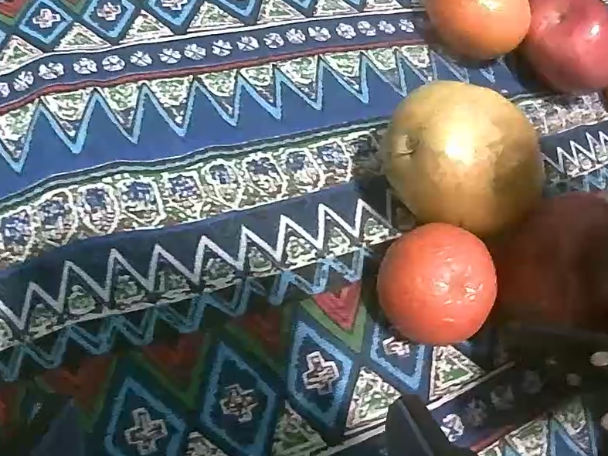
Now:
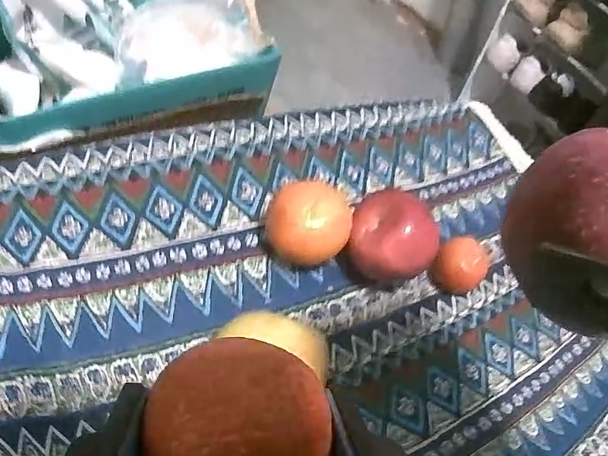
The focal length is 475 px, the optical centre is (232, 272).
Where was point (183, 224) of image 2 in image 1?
[321, 0]
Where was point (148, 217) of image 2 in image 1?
out of view
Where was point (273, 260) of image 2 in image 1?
[437, 51]
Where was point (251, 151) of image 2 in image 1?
out of view
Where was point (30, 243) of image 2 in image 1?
[119, 18]
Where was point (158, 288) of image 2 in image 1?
[298, 68]
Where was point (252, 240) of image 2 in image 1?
[407, 26]
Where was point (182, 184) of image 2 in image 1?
out of view
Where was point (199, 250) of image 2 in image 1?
[345, 30]
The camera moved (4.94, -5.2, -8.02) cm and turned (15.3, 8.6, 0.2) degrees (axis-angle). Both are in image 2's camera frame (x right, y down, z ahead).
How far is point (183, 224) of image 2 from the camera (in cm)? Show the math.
In image 1: (321, 0)
Lens distortion: too large to triangulate
Estimated depth ≈ 35.8 cm
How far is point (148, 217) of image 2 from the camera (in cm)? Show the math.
In image 1: out of view, so can't triangulate
Estimated depth ≈ 35.4 cm
